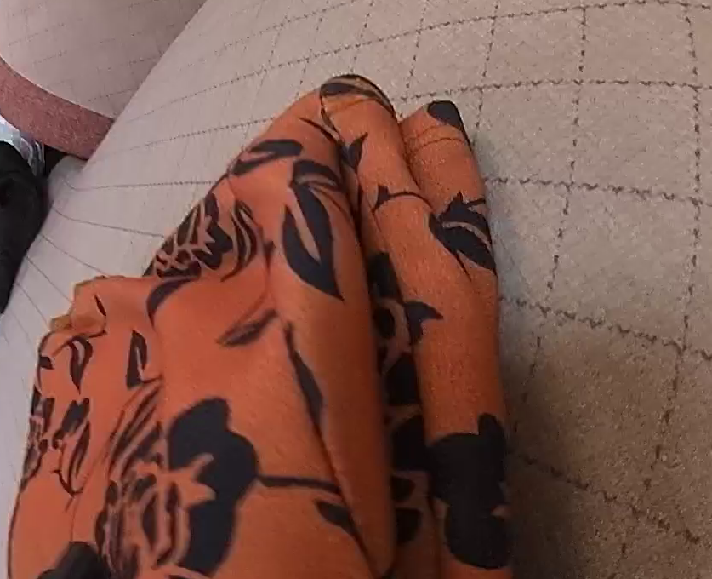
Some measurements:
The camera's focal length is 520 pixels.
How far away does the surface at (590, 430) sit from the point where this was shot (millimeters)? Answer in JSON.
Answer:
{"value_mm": 105}
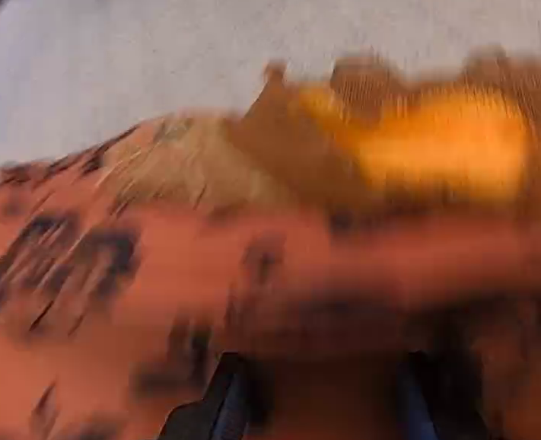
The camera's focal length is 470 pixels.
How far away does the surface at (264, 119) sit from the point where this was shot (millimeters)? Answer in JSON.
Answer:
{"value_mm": 207}
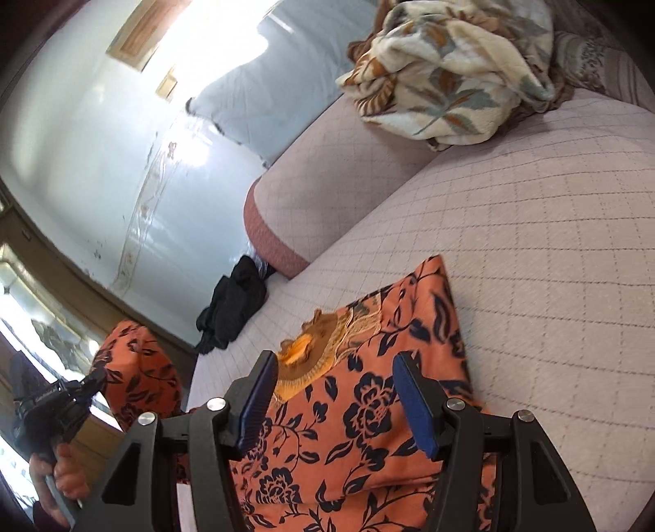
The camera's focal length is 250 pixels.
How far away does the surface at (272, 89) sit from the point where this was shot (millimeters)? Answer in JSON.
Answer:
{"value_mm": 489}
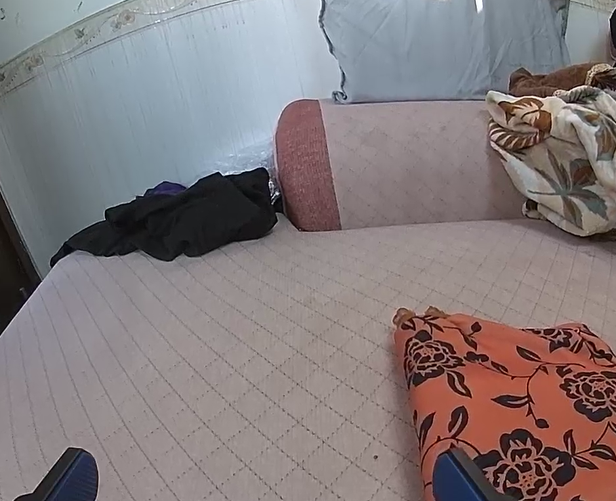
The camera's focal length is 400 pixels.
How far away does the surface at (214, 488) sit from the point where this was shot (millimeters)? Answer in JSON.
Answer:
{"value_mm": 299}
